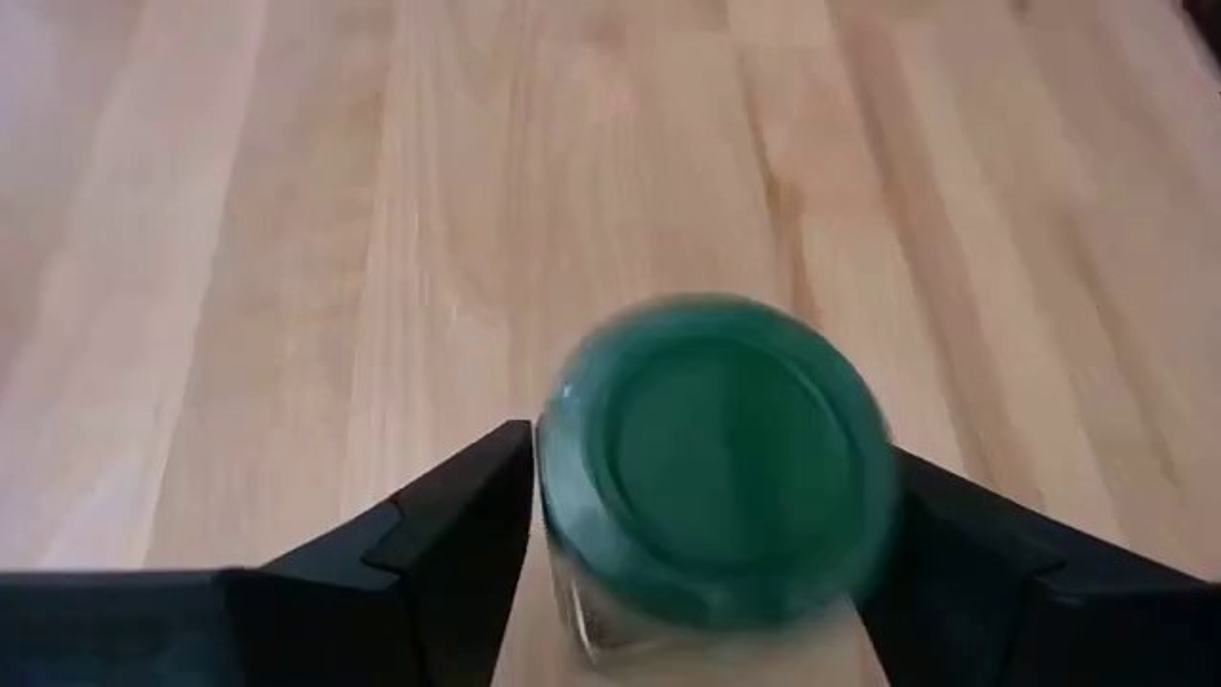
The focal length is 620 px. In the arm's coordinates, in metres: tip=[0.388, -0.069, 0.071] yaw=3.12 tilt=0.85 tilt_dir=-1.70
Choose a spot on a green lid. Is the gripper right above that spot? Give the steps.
Green lid: at (716, 476)
Where the gripper would land: (672, 457)
Offset right in the image ≈ -0.003 m
Offset up in the image ≈ -0.014 m
Image right, in the arm's axes = (cos(yaw), sin(yaw)) = (cos(3.12), sin(3.12)) = (-1.000, 0.022)
Image up, in the arm's axes = (-sin(yaw), cos(yaw)) = (-0.022, -1.000)
Move = offset right × image right + offset up × image up = -0.003 × (-1.000, 0.022) + (-0.014) × (-0.022, -1.000) = (0.003, 0.014) m
Target = tip + move = (0.388, -0.069) + (0.003, 0.014) = (0.391, -0.055) m
Length of the move = √(0.003² + 0.014²) = 0.014 m
Lined up (within 0.02 m)? 0.014 < 0.02, so yes
